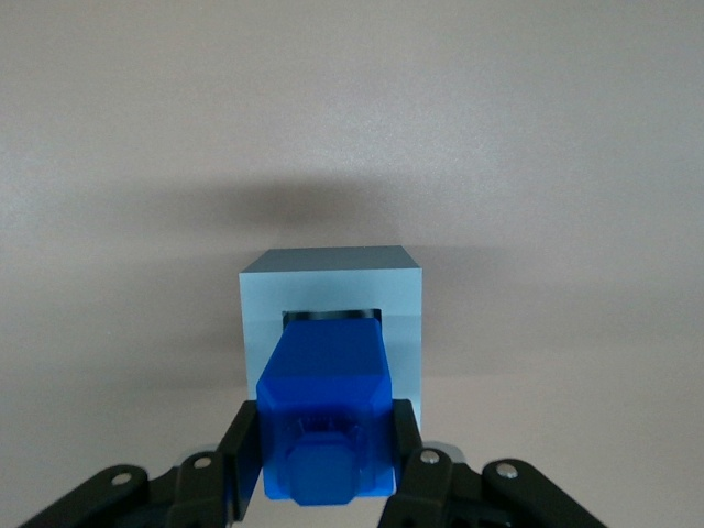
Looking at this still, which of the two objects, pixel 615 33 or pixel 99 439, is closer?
pixel 615 33

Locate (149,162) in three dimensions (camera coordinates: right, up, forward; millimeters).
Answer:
(-136, 67, 276)

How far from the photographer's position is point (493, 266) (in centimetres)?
29.2

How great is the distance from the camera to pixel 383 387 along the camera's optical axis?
0.145 m

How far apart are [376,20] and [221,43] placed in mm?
99

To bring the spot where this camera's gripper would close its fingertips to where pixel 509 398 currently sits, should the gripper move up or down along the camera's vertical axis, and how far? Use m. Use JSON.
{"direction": "down", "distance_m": 0.045}

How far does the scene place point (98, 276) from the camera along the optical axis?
288 millimetres

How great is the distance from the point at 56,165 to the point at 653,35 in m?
0.396

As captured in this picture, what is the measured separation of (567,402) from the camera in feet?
1.020

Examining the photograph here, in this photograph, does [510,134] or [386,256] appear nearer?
[386,256]

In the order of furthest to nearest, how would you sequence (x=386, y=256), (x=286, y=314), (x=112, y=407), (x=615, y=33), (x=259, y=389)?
(x=112, y=407) → (x=615, y=33) → (x=386, y=256) → (x=286, y=314) → (x=259, y=389)

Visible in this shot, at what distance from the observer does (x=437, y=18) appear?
0.870 ft

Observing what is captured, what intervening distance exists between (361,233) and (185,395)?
0.172 meters

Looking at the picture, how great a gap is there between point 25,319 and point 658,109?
452mm

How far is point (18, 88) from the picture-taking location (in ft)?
0.873

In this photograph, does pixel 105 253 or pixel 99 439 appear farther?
pixel 99 439

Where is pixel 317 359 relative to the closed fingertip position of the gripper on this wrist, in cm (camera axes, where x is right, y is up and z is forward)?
(-0.6, 1.7, 1.0)

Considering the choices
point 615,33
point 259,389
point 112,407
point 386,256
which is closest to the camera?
point 259,389

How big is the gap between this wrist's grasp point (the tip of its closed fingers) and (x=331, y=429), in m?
0.017

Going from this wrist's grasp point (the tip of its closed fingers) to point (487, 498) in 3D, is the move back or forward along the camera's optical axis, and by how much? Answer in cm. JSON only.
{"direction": "back", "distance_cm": 5.7}

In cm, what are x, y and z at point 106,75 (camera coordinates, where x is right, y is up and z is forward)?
(-15.9, 12.0, 26.6)

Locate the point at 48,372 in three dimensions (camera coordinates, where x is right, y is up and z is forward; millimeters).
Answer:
(-219, -77, 298)

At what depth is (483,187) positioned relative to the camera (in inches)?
11.15

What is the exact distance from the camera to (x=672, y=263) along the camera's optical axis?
11.62 inches

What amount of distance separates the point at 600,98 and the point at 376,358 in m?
0.238

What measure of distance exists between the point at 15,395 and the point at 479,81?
1.270 ft

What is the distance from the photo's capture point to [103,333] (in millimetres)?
295
